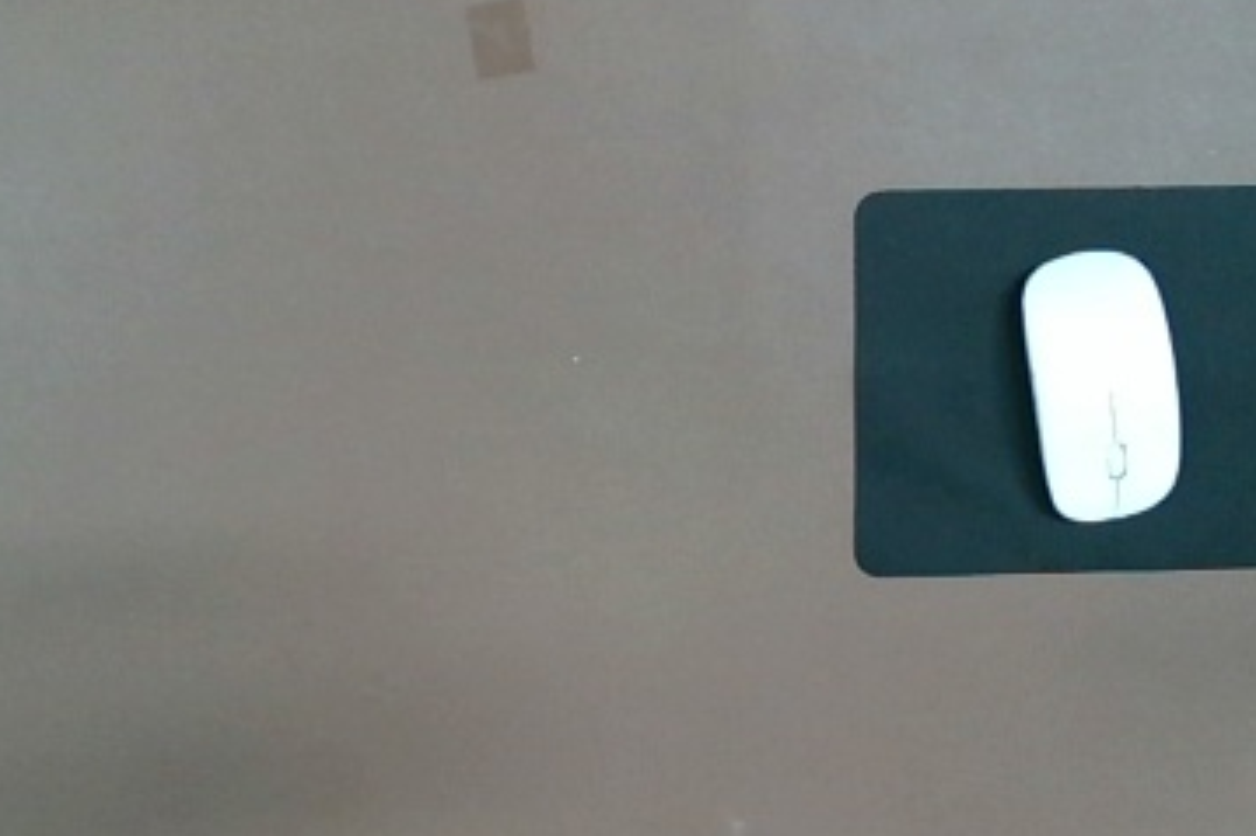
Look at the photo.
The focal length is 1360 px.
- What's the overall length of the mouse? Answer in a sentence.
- I'd guess 111 millimeters.
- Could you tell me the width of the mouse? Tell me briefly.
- Around 60 millimeters across.
